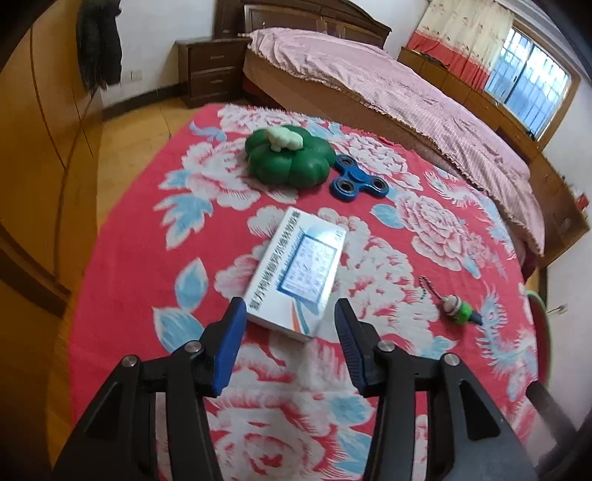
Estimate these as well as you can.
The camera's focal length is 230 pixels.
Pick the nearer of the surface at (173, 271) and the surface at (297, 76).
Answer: the surface at (173, 271)
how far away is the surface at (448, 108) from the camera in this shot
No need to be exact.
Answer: 1.02 meters
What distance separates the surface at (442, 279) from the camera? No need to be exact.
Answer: 0.19 meters
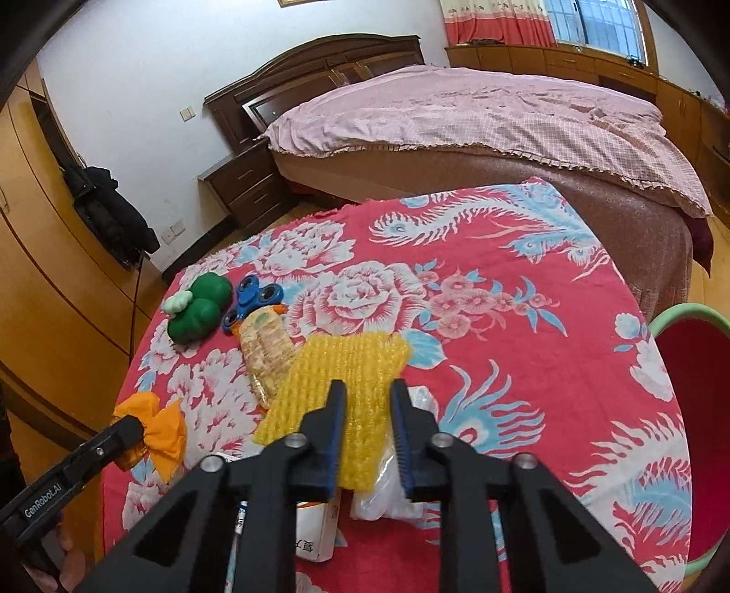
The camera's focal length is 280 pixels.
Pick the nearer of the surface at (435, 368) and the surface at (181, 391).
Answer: the surface at (435, 368)
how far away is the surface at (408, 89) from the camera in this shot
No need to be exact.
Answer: 1.25 meters
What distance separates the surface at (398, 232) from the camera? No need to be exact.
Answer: 0.26 meters
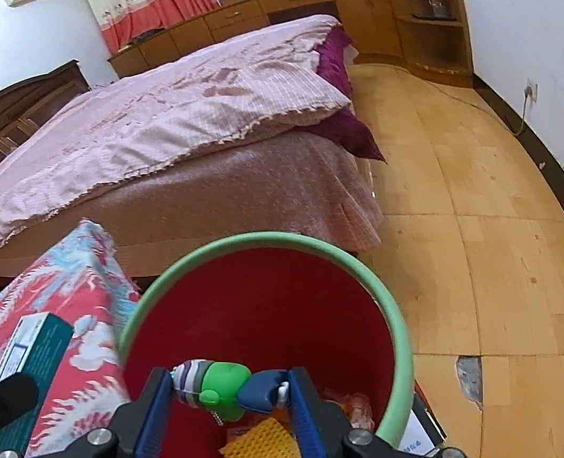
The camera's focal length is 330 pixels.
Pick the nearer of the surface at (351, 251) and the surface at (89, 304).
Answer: the surface at (89, 304)
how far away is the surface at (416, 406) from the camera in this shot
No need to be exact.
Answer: 0.35 meters
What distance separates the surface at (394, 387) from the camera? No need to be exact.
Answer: 0.16 meters
